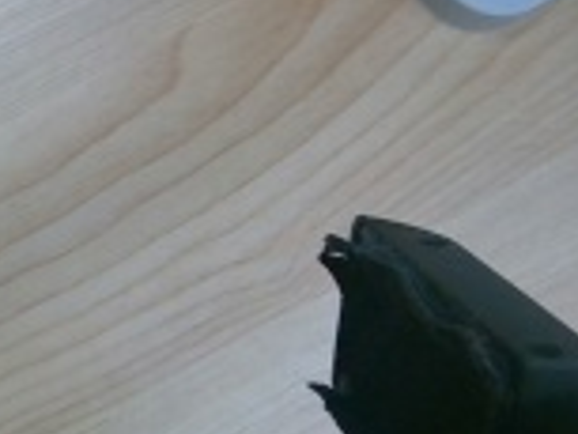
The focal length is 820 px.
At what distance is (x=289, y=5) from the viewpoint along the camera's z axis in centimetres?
25.2

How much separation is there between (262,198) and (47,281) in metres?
0.066

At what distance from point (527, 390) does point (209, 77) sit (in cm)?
17.5

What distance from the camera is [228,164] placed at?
240 millimetres

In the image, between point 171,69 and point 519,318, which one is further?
point 171,69

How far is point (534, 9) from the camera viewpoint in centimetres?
27.6

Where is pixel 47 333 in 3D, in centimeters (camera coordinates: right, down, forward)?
(-6.6, 3.2, 21.8)

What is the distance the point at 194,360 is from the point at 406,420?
0.139 m

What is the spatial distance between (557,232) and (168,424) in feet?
0.425

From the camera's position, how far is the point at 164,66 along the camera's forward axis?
0.238 metres

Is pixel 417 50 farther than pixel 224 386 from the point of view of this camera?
Yes

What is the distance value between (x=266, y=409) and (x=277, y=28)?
11.0 centimetres

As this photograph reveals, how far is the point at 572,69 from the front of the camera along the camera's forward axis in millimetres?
277

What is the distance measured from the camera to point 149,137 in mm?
234

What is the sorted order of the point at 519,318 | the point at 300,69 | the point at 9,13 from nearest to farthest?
the point at 519,318, the point at 9,13, the point at 300,69

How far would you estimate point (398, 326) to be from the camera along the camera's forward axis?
0.101 metres

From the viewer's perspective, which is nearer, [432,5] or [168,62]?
[168,62]

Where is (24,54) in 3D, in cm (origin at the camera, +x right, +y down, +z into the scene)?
(-7.4, -4.7, 22.6)

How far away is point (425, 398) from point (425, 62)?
182mm

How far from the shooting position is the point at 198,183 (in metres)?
0.237

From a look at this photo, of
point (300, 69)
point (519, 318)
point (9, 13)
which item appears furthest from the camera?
point (300, 69)

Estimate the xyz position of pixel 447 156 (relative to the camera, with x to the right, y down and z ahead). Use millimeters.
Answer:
(44, -17, 261)

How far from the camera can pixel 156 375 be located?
0.742 feet
